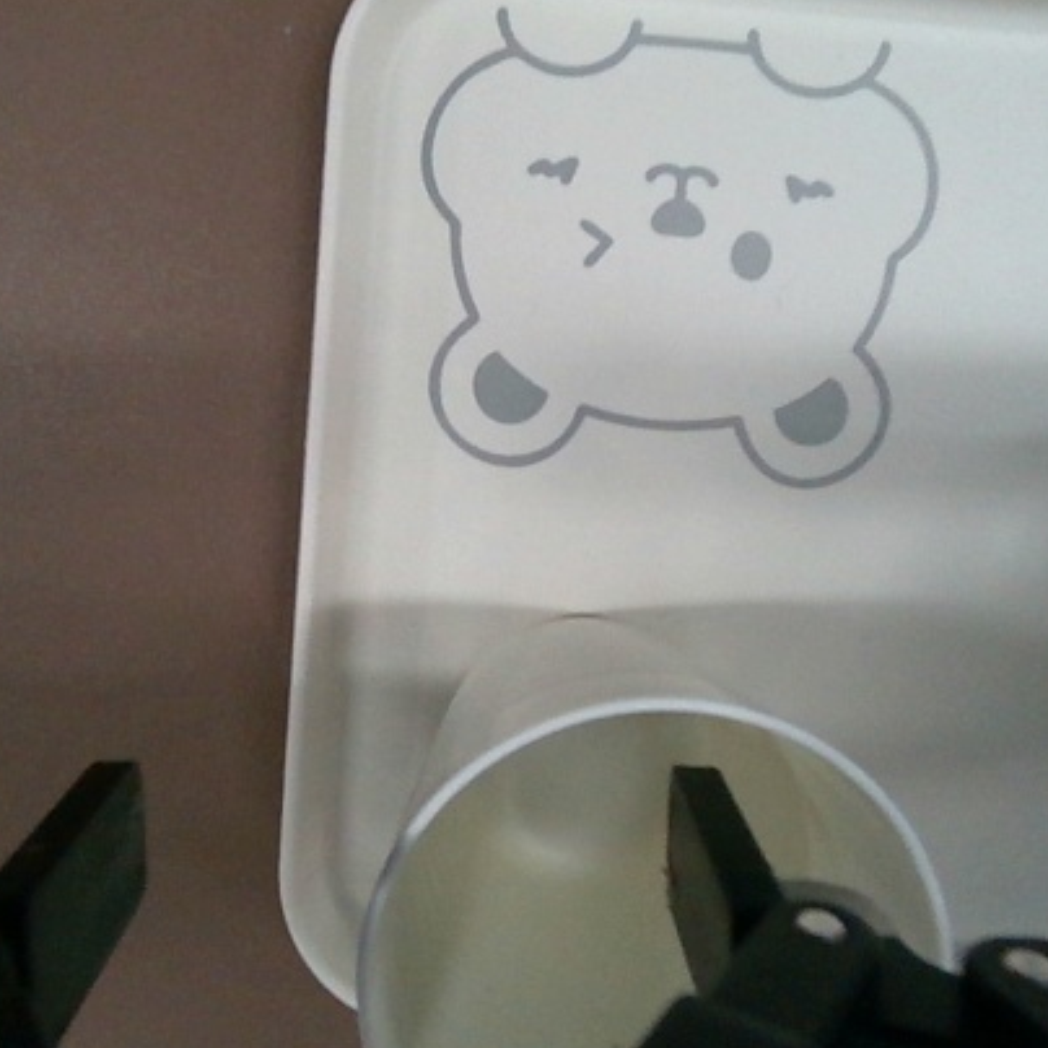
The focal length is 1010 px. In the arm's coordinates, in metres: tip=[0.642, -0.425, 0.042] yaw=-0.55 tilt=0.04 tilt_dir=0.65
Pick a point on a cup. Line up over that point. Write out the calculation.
Cup: at (520, 937)
Going straight down, the gripper lands at: (404, 829)
Offset right in the picture ≈ 0.020 m
Offset up in the picture ≈ -0.029 m
Picture right, in the arm's axes = (cos(yaw), sin(yaw)) = (cos(-0.55), sin(-0.55)) = (0.853, -0.523)
Picture up, in the arm's axes = (-sin(yaw), cos(yaw)) = (0.523, 0.853)
Move = offset right × picture right + offset up × picture up = 0.020 × (0.853, -0.523) + (-0.029) × (0.523, 0.853) = (0.002, -0.035) m
New position = tip + move = (0.642, -0.425) + (0.002, -0.035) = (0.644, -0.460) m
Length of the move = √(0.002² + (-0.035)²) = 0.035 m
Lined up to begin with (within 0.02 m)? 0.035 ≥ 0.02, so no
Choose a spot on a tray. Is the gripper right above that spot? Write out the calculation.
Tray: at (802, 307)
Going straight down, the gripper lands at: (404, 829)
Offset right in the picture ≈ 0.081 m
Offset up in the picture ≈ 0.087 m
Picture right, in the arm's axes = (cos(yaw), sin(yaw)) = (cos(-0.55), sin(-0.55)) = (0.853, -0.523)
Picture up, in the arm's axes = (-sin(yaw), cos(yaw)) = (0.523, 0.853)
Move = offset right × picture right + offset up × picture up = 0.081 × (0.853, -0.523) + 0.087 × (0.523, 0.853) = (0.115, 0.032) m
New position = tip + move = (0.642, -0.425) + (0.115, 0.032) = (0.757, -0.393) m
Length of the move = √(0.115² + 0.032²) = 0.119 m
Lined up (within 0.02 m)? 0.119 ≥ 0.02, so no
